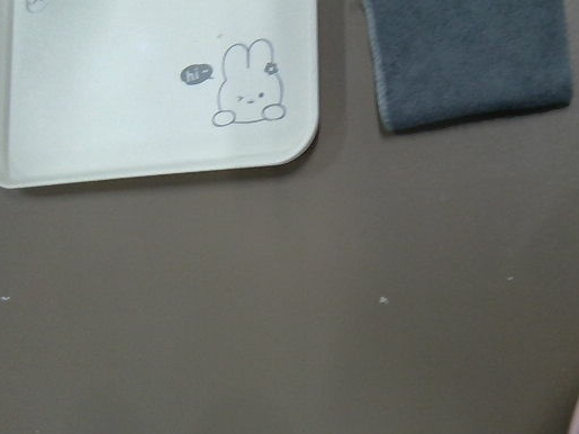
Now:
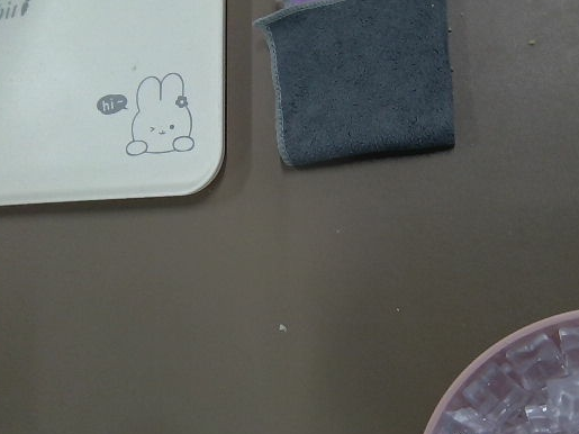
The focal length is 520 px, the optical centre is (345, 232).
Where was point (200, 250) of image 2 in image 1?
[294, 221]
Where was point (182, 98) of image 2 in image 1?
[271, 65]
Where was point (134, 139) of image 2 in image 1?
[221, 110]
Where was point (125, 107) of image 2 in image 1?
[210, 77]
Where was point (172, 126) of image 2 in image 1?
[261, 94]
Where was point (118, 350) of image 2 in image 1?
[210, 325]
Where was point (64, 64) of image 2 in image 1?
[145, 35]
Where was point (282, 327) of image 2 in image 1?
[383, 300]
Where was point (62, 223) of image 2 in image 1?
[147, 197]
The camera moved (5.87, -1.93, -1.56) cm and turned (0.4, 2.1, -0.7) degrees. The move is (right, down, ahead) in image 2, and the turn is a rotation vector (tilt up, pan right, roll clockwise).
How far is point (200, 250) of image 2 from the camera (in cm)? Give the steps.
In image 1: (294, 221)
Lens distortion: small
Corrected for the turn = (294, 221) rotated by (-0.4, -2.1, 0.7) degrees = (275, 224)
Shift in x = 275 - 200 = 75 px
Pixels from centre = 275 - 345 = -70 px
Depth = (focal length * move right - pixels from centre * move ahead) / shift = (520 * 5.87 - (-70) * (-1.56)) / 75 = (3052.4 - 109.2) / 75 = 2943.2 / 75 = 39.2 cm
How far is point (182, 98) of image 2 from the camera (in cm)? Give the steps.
In image 1: (271, 65)
Lens distortion: small
Corrected for the turn = (271, 65) rotated by (-0.4, -2.1, 0.7) degrees = (254, 67)
Shift in x = 254 - 182 = 72 px
Pixels from centre = 254 - 345 = -91 px
Depth = (focal length * move right - pixels from centre * move ahead) / shift = (520 * 5.87 - (-91) * (-1.56)) / 72 = (3052.4 - 141.96) / 72 = 2910.44 / 72 = 40.4 cm
